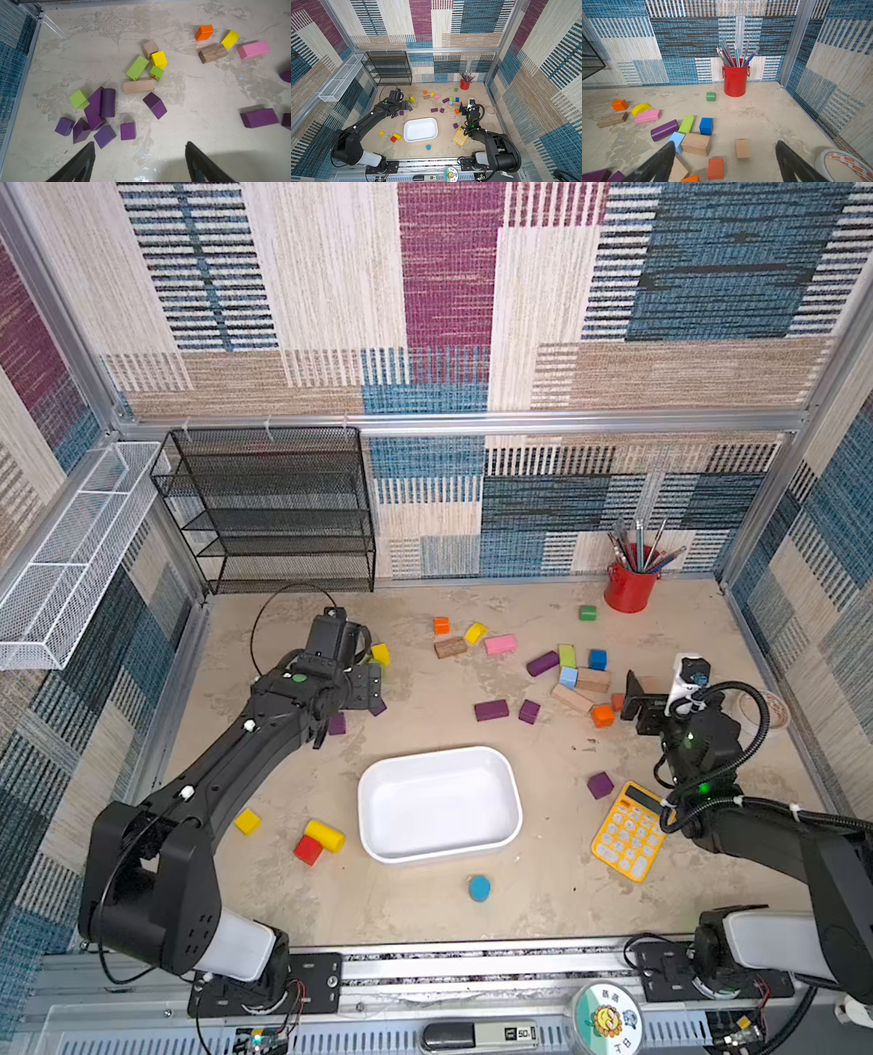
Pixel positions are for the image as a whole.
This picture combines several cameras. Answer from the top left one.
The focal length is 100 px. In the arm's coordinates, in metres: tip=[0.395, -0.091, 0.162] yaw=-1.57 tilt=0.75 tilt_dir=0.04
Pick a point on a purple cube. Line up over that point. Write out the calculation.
Purple cube: pixel (127, 131)
Spot straight below the gripper: (143, 130)
Offset right in the picture: about -0.030 m
Offset up in the picture: about 0.000 m
Picture right, in the arm's axes = (cos(yaw), sin(yaw)) = (cos(-1.57), sin(-1.57)) = (0.001, -1.000)
Picture up, in the arm's axes = (-sin(yaw), cos(yaw)) = (1.000, 0.001)
Move = offset right * picture right + offset up * picture up = -0.030 * (0.001, -1.000) + 0.000 * (1.000, 0.001) = (0.000, 0.030) m
Target = tip + move = (0.395, -0.091) + (0.000, 0.030) = (0.395, -0.061) m
Distance to move = sqrt(0.000^2 + 0.030^2) = 0.030 m
Already lined up (within 0.02 m)? 0.030 >= 0.02, so no
